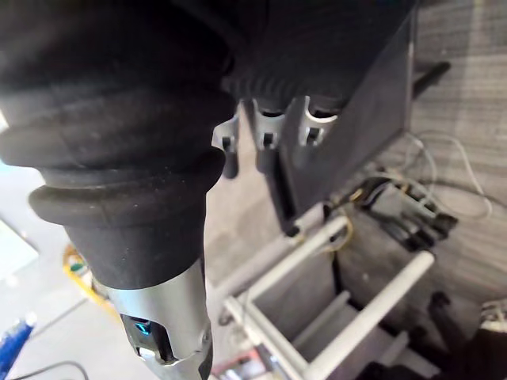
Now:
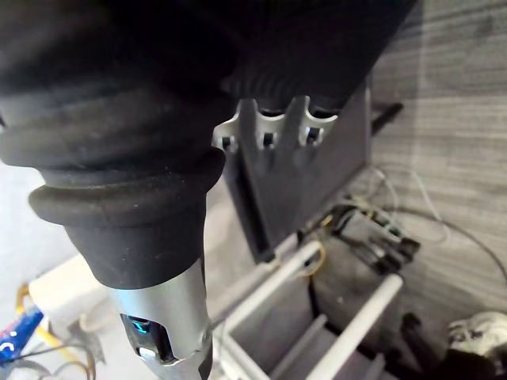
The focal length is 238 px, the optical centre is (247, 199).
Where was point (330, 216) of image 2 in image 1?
[360, 190]
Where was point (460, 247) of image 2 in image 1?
[503, 223]
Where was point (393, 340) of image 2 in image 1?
[419, 318]
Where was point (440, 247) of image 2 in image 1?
[480, 223]
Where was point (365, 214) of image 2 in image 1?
[399, 187]
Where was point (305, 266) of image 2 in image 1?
[330, 242]
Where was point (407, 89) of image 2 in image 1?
[456, 45]
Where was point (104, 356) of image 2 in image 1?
hidden
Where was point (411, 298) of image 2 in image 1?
[442, 276]
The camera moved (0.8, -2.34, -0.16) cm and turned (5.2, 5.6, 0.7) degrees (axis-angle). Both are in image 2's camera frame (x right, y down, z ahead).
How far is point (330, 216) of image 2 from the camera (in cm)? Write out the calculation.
In image 1: (360, 190)
Lens distortion: small
With the camera's turn undone = (360, 190) rotated by (-5.2, -5.6, -0.7) degrees = (333, 210)
Disparity in y = 210 - 216 = -6 px, too small to triangulate
Estimated depth ≈ 98.3 cm
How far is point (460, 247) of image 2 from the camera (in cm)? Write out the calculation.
In image 1: (503, 223)
Lens distortion: too large to triangulate
Estimated depth ≈ 73.7 cm
